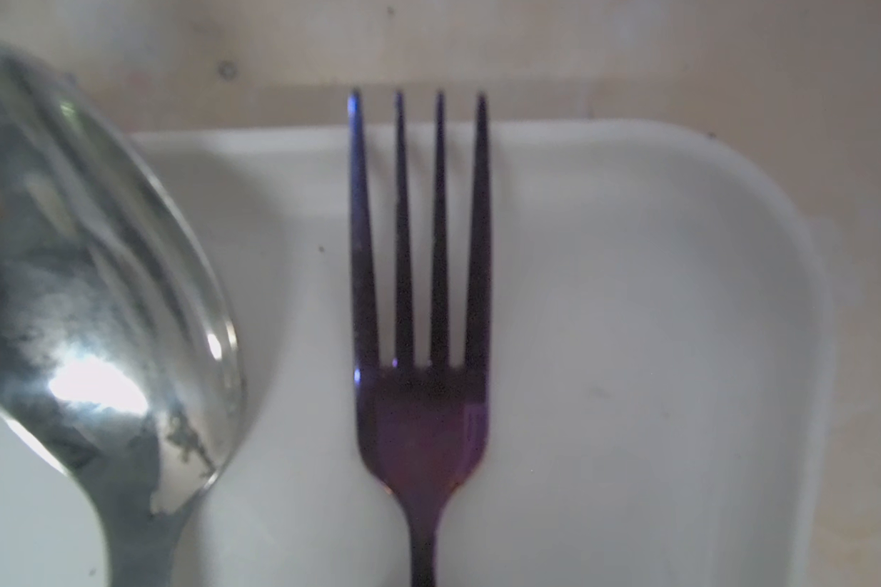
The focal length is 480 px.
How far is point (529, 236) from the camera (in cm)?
8.0
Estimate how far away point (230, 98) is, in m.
0.075
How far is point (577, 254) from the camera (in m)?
0.081
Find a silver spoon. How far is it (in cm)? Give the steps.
Pixel: (70, 297)
Endpoints: (15, 432), (237, 338)
Size in pixels = sqrt((237 - 15)^2 + (432 - 338)^2) = 241 px
Real size ≈ 3.8 cm
Distance = focal length * real size / size in pixels = 480 * 3.8 / 241 = 7.6 cm
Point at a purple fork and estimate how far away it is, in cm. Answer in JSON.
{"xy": [420, 423], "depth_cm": 8.2}
